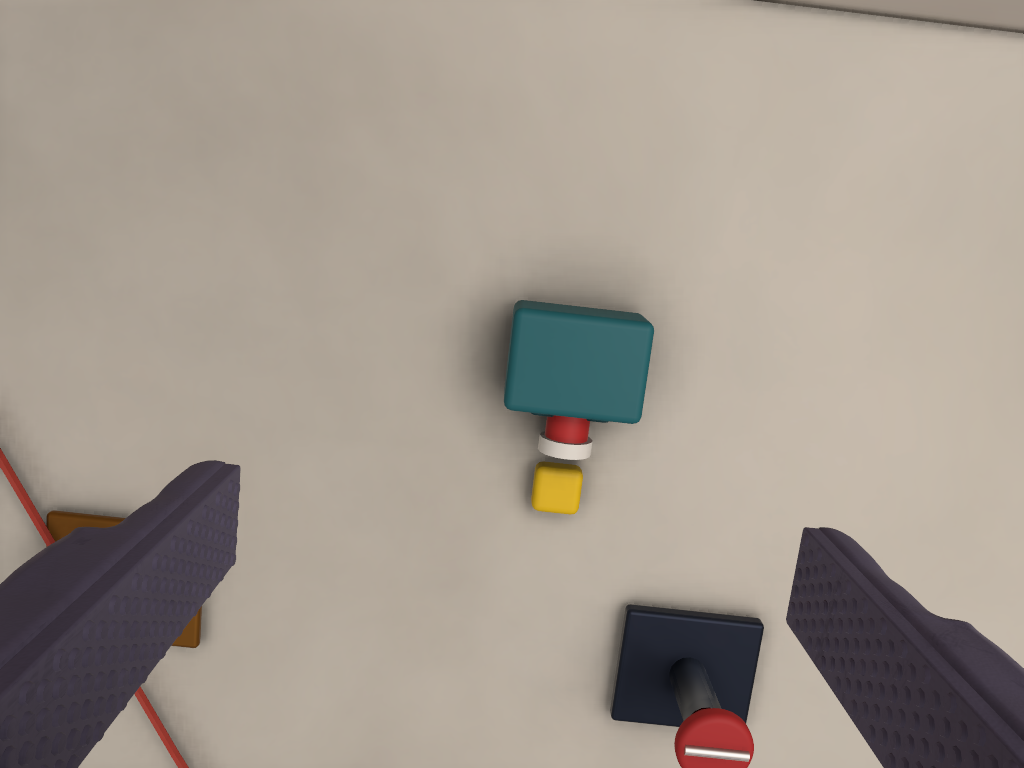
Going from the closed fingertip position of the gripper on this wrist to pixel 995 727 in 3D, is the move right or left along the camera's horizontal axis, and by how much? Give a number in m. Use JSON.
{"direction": "right", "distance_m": 0.067}

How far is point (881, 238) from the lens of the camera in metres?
0.536

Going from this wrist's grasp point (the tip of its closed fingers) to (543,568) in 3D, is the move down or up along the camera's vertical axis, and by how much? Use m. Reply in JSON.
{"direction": "down", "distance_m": 0.083}

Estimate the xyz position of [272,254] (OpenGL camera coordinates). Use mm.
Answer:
(-145, 79, -538)

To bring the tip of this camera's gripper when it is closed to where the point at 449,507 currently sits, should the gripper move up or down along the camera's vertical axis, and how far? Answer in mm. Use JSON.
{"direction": "down", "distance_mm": 42}

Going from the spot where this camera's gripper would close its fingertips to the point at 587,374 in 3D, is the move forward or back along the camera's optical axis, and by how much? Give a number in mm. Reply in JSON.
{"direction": "forward", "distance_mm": 297}

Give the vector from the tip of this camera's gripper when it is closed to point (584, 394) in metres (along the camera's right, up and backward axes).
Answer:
(0.040, 0.031, -0.299)

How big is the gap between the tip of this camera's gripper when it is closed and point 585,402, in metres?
0.304

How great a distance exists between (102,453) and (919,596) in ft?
1.761

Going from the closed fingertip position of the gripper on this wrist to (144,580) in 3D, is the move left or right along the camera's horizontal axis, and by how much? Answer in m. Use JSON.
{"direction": "left", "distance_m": 0.063}

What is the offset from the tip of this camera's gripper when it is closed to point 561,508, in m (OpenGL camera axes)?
(0.029, -0.040, -0.347)

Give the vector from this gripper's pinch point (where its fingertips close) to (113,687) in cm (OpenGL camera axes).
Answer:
(-6.4, -1.0, 6.7)

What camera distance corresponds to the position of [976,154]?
52.6cm

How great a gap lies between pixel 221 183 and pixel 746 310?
326 millimetres

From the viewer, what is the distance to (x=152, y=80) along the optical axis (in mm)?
518

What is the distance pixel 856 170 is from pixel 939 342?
11.9 cm

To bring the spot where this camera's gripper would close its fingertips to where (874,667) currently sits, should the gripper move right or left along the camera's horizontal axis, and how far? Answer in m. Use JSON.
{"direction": "right", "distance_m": 0.064}

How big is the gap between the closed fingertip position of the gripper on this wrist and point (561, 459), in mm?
361

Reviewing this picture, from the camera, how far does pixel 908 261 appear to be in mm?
539

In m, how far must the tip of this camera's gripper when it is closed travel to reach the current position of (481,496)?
0.367
